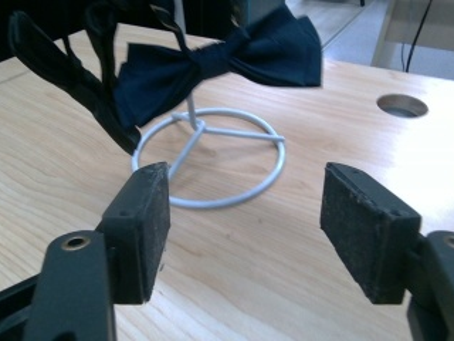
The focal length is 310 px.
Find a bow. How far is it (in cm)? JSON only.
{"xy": [270, 51], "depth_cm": 16.6}
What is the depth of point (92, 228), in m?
0.225
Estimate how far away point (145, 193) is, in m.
0.080
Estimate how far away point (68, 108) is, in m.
0.356
